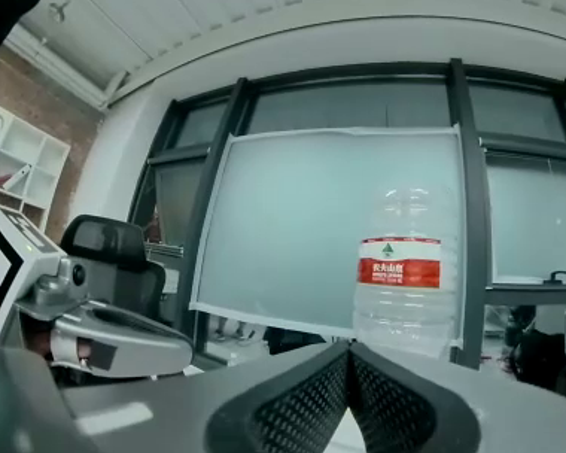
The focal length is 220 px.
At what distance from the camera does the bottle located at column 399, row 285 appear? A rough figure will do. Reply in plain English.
374 millimetres from the camera.
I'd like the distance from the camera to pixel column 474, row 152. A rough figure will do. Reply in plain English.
The depth is 846 millimetres.
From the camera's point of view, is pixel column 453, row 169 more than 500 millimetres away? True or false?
true
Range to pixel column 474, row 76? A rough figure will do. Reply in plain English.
About 1017 millimetres from the camera.
